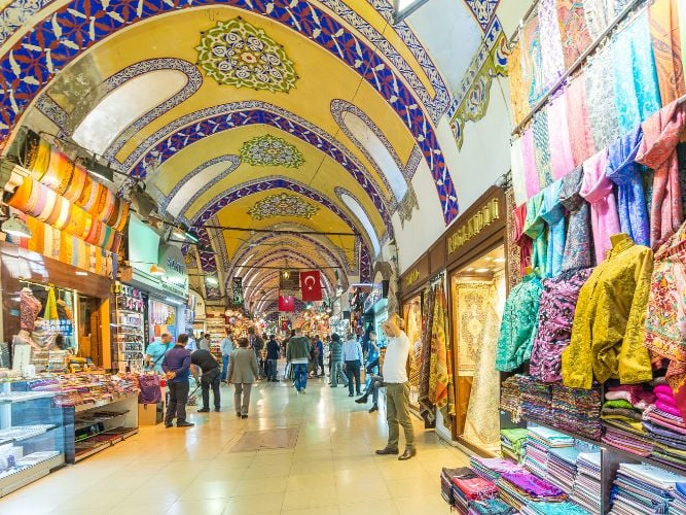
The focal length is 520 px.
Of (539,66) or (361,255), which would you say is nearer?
(539,66)

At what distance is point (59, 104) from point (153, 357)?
4953 mm

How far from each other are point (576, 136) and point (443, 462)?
3.63 metres

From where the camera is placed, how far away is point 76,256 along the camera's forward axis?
788 centimetres

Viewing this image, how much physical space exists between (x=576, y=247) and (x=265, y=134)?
29.0 ft

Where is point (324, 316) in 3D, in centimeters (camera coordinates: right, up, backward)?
(-89, -314, -2792)

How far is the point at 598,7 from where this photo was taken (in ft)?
7.44

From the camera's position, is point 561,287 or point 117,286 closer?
point 561,287

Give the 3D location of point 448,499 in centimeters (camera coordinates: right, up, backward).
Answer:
(76, -172, -364)

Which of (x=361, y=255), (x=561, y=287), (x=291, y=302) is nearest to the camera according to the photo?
(x=561, y=287)

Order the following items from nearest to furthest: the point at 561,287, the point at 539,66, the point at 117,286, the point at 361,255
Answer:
the point at 561,287, the point at 539,66, the point at 117,286, the point at 361,255

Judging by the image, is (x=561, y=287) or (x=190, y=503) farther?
(x=190, y=503)

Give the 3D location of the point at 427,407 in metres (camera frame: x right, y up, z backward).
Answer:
(1.08, -1.89, -6.47)

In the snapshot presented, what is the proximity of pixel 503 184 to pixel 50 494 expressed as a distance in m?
4.55

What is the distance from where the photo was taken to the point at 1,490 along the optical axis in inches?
185

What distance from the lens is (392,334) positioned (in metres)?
5.34

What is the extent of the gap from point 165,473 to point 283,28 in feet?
16.8

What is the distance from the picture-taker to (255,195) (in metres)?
14.1

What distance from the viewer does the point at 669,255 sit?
1.65 metres

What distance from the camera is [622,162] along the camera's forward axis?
1956 mm

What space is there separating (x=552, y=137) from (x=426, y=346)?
4.10m

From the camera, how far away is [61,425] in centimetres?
577

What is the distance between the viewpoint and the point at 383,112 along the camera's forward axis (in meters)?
6.92
